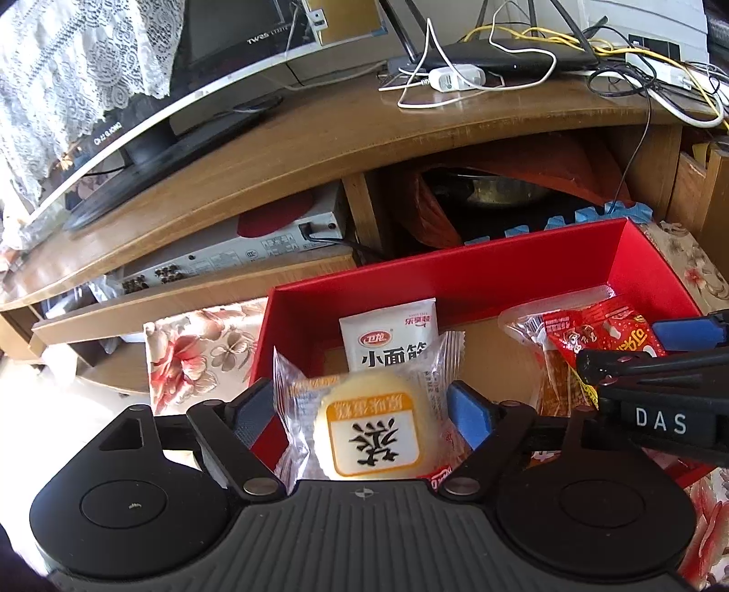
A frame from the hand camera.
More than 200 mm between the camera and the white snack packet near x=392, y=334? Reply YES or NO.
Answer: YES
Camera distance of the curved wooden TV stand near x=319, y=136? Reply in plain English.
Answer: It's about 284 mm away.
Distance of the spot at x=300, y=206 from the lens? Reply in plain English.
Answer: Depth: 326 mm.
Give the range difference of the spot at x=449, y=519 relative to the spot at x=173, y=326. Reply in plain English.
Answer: Roughly -294 mm.
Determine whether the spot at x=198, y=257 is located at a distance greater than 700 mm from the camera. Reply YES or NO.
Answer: NO
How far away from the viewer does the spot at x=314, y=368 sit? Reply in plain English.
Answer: That's 263 mm.
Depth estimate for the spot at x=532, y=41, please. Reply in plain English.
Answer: About 327 mm.
